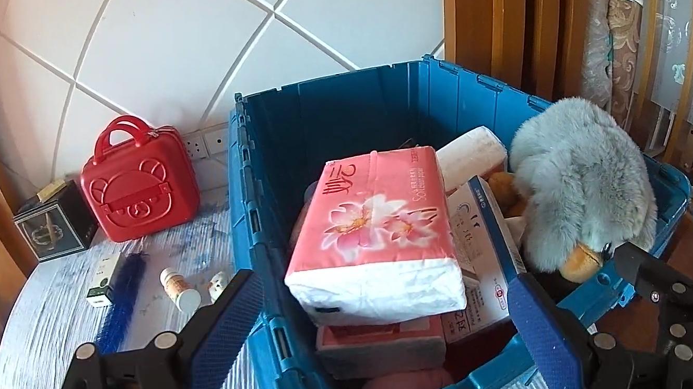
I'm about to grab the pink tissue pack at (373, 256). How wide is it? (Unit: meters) Somewhere near 0.084 m.
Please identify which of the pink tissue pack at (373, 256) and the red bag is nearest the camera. The pink tissue pack is nearer.
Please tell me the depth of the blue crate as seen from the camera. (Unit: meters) Around 0.592 m.
